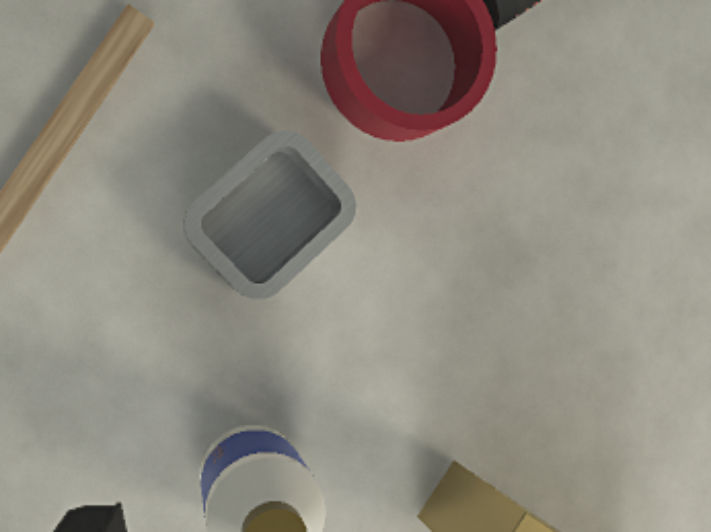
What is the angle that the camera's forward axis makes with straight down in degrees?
12

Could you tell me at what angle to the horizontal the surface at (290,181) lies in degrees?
1

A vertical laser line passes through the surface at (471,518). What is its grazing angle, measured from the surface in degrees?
0

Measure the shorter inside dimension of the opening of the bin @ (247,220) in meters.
0.05

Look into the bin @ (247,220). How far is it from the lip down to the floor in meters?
0.03

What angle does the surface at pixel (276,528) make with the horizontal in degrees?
0

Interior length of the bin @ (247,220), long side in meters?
0.07

